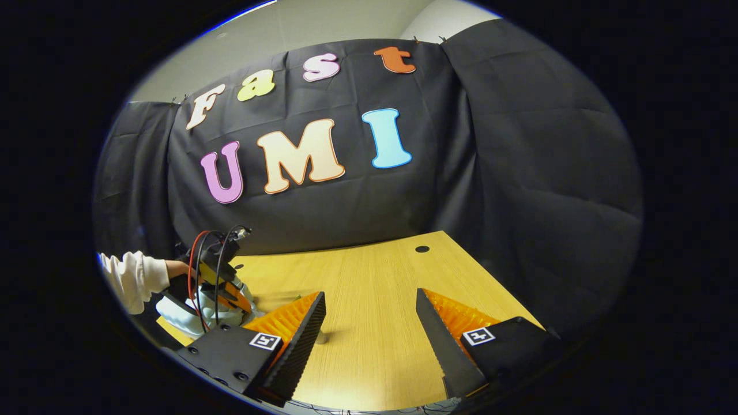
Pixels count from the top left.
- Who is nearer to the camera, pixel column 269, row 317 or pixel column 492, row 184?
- Pixel column 269, row 317.
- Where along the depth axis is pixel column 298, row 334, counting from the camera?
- 8.0 cm.
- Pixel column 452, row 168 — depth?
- 75.0 cm.
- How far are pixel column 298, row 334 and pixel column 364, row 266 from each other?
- 58.0 cm.
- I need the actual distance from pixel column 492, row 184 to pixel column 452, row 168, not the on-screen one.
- 20.7 cm.
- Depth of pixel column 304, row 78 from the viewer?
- 65.4 cm.
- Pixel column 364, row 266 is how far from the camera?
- 64.4 cm.
